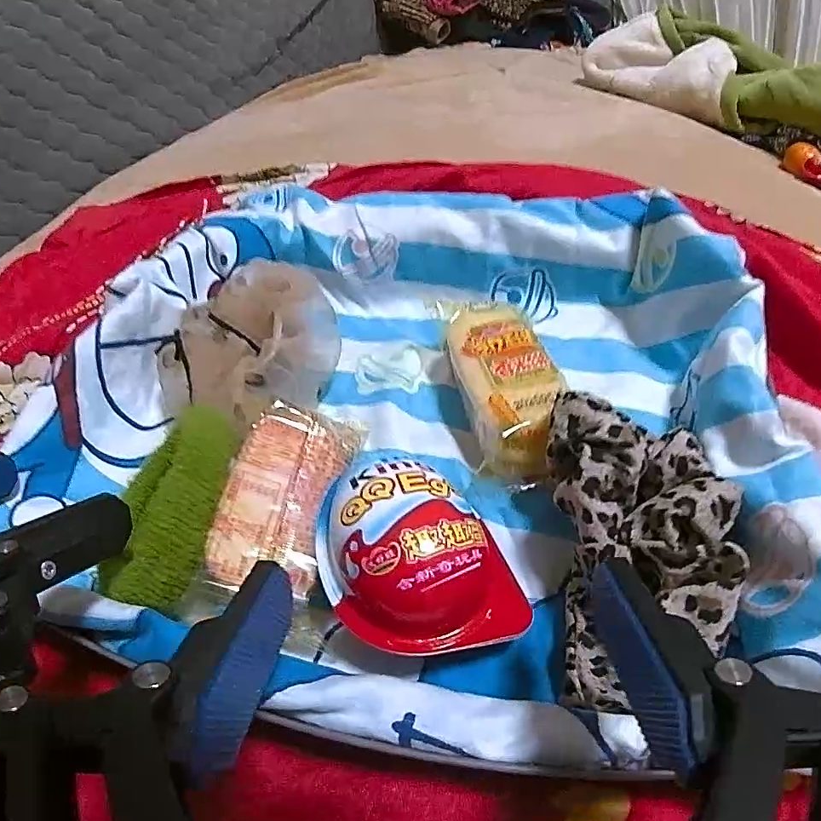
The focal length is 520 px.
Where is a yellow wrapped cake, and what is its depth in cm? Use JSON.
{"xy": [507, 381], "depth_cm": 19.5}
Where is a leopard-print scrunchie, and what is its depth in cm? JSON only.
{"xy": [647, 517], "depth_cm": 14.2}
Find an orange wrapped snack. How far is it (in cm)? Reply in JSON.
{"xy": [272, 508], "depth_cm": 16.1}
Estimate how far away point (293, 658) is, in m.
0.131
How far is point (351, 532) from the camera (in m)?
0.140
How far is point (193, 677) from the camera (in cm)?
7.0
